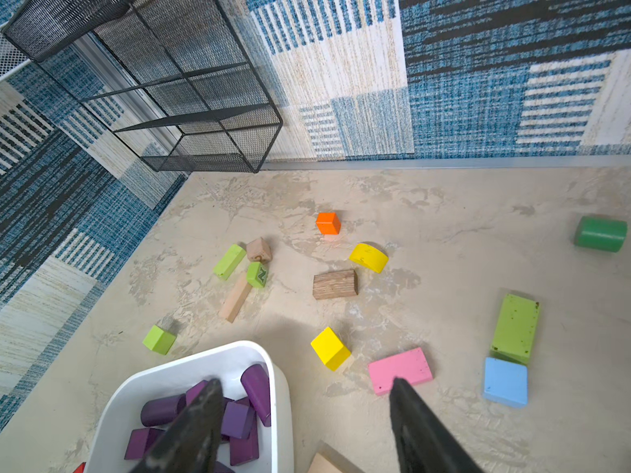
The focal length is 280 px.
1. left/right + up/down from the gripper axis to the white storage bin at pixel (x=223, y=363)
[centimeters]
The sideways and vertical offset from the gripper's axis to the white storage bin at pixel (x=223, y=363) is 11.0 cm to the left and 19.9 cm down.
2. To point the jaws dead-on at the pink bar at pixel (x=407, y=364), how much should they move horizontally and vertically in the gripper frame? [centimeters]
In the end effector's frame, pointing the fingers straight at the pink bar at pixel (x=407, y=364) calls for a shift of 10.4 cm to the right and 14.9 cm down.
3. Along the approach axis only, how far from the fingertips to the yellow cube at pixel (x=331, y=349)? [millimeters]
The yellow cube at pixel (x=331, y=349) is 167 mm ahead.
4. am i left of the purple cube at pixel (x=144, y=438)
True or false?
false
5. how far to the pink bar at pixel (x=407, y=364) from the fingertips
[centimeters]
I'd put it at 23.1 cm.
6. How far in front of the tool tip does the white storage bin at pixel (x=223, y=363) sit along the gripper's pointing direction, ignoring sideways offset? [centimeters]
18.7 cm.
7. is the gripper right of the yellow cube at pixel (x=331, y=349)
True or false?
false
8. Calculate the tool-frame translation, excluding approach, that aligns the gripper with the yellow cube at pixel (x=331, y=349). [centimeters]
Aligning the claw with the yellow cube at pixel (x=331, y=349) in the gripper frame takes 2.6 cm to the right and 15.5 cm down.
